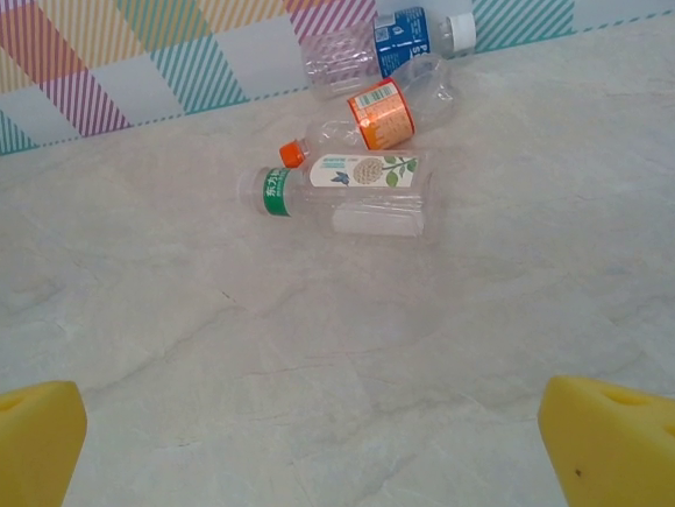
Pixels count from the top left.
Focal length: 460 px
Measured at the fingertips, my distance to the plastic bottle at (346, 60) is 43.3 centimetres.
Measured at the fingertips, my distance to the white cap at (462, 23) is 41.4 centimetres.
